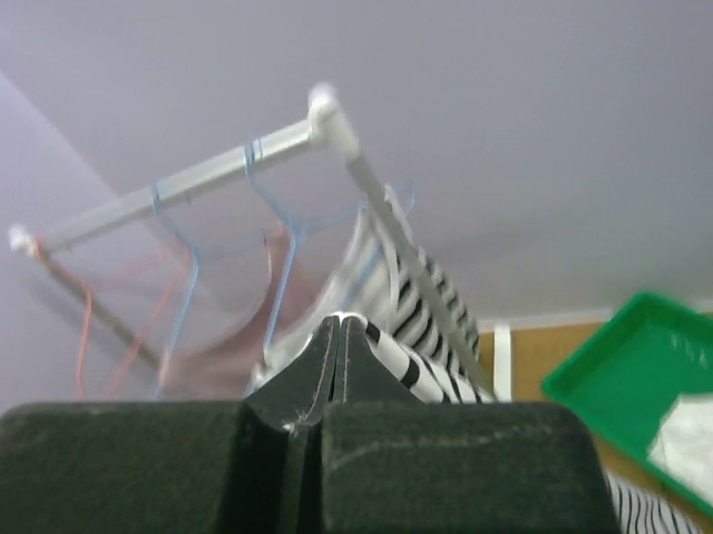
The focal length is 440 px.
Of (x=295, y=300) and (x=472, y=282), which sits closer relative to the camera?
(x=295, y=300)

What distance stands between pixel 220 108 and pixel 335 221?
270 mm

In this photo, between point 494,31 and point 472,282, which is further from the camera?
point 472,282

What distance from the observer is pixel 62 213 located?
0.800 m

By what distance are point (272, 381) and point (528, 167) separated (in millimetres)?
630

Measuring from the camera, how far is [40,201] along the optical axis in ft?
2.524

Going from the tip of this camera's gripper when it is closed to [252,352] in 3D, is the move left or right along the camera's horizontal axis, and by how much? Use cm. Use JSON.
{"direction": "left", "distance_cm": 14.0}

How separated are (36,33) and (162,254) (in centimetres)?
43.5

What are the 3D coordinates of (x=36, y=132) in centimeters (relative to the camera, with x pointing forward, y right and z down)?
(78.5, -58.7, -24.8)

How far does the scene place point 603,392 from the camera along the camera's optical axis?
0.669 m

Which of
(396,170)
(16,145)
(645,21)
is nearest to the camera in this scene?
(645,21)

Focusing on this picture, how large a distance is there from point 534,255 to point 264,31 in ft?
1.778

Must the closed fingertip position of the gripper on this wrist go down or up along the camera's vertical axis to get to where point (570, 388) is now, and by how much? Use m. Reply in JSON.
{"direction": "down", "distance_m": 0.169}

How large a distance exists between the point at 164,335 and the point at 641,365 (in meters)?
0.881

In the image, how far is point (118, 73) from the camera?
712 millimetres

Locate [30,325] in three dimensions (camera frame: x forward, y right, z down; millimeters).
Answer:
(706, -537, 92)

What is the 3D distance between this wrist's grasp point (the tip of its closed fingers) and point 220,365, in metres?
0.453

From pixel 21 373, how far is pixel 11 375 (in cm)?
1.3

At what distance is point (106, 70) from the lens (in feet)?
2.341

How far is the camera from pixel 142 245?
90.7cm

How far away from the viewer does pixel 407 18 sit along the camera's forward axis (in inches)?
21.49

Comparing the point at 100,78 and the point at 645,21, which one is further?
the point at 100,78

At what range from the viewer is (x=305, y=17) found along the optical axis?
0.577 m

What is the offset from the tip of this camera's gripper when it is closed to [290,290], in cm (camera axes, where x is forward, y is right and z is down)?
(51.2, -9.8, 1.3)

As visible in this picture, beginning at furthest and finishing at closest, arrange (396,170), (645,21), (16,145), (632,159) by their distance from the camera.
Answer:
(16,145), (396,170), (632,159), (645,21)

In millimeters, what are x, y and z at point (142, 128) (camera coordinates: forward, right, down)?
(775, -388, -252)

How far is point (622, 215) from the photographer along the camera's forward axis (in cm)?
64.4
